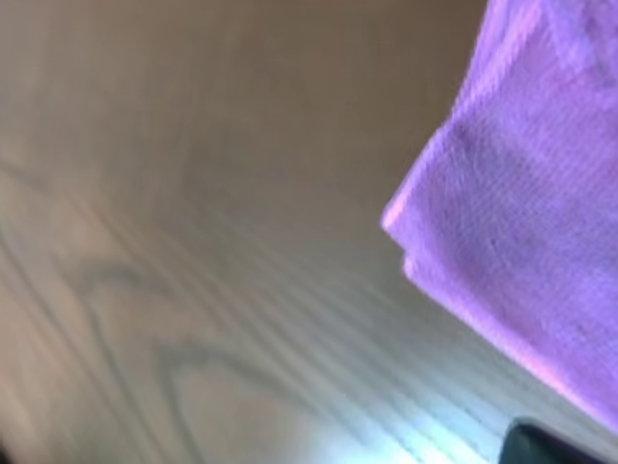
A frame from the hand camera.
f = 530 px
Compute the lateral displacement of the cloth @ (574,218) from the center of the fingertips. Measure in millimeters. No need to be exact. Digits only. Positive means left.

-80

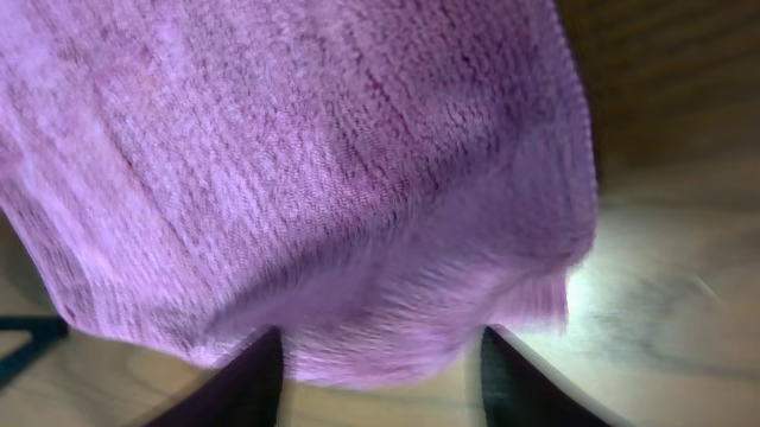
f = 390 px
Compute the lateral displacement of the cloth @ (297,165) from the center of the fingertips. Measure in millimeters. No need to be exact. Digits only. Positive means left.

+27

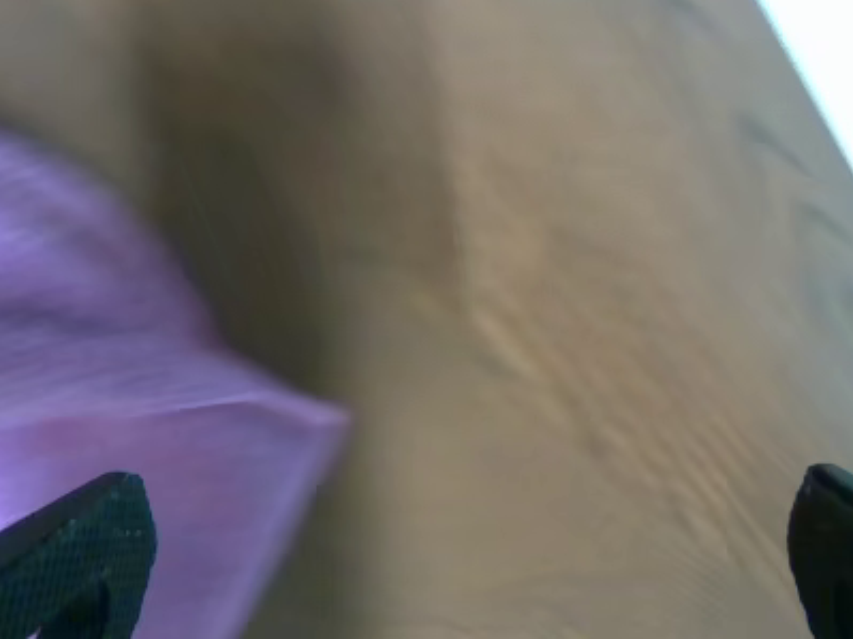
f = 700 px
Compute the lateral displacement of the cloth @ (5,368) from the center of the fingertips. Measure in millimeters. No need to be exact. Digits only. Count left as positive.

+94

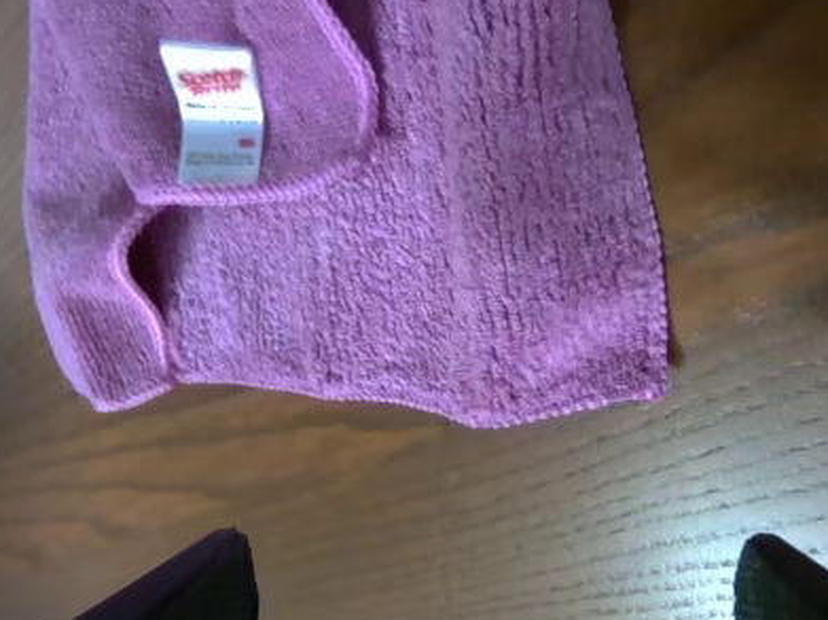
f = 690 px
Compute the lateral displacement of the white tag from the center of the fingertips. Measure in millimeters. No need to be exact. Digits only. Count left as positive.

+67

